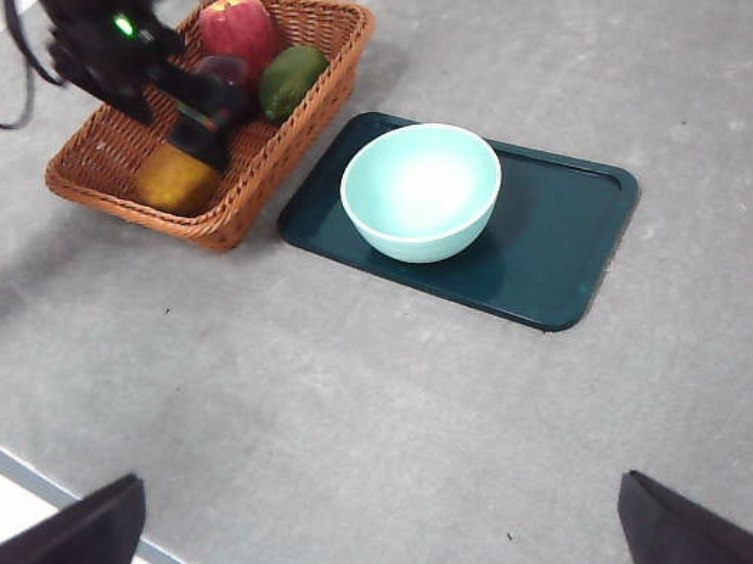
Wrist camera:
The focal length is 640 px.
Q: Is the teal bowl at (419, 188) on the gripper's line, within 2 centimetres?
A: No.
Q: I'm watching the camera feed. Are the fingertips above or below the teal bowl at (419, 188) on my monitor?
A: Below.
